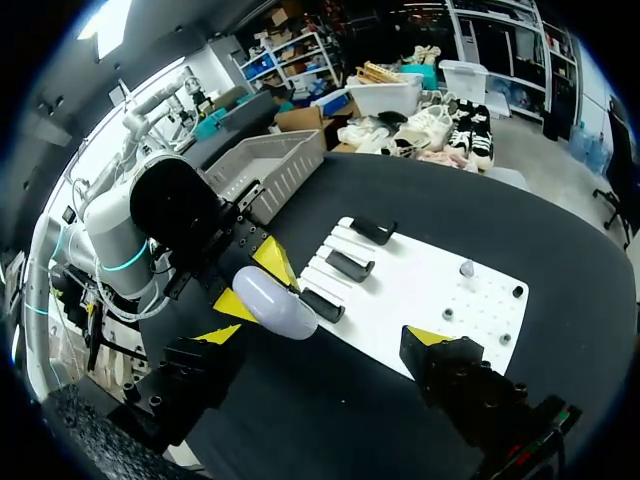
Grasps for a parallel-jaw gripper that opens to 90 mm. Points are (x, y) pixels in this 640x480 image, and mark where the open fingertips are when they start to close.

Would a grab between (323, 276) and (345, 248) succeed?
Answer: Yes

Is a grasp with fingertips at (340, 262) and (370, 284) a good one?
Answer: No

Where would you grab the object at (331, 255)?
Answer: [[343, 285], [360, 258]]

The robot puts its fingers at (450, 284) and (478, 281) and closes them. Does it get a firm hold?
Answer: Yes

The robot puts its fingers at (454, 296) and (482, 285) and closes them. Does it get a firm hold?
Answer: No

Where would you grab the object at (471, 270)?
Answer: [[450, 279], [476, 274]]

